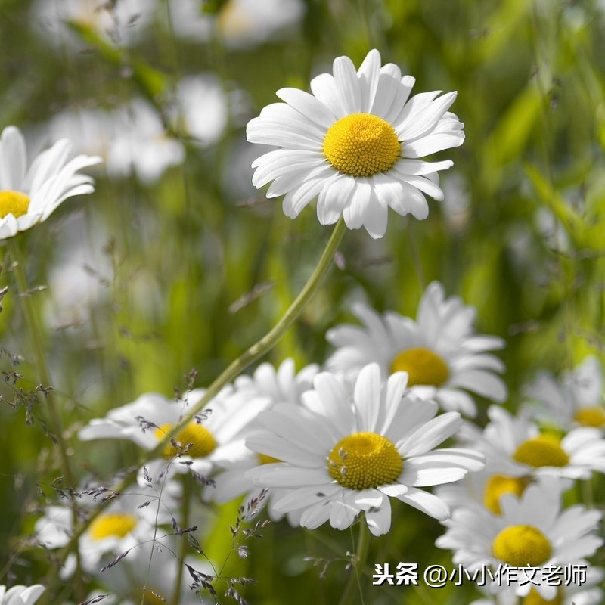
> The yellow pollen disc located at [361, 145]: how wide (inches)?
0.6 inches.
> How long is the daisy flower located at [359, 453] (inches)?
1.9 inches.
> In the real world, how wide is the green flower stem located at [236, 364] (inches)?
0.1 inches.
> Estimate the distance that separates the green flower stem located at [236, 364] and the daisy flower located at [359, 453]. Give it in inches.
1.2 inches.
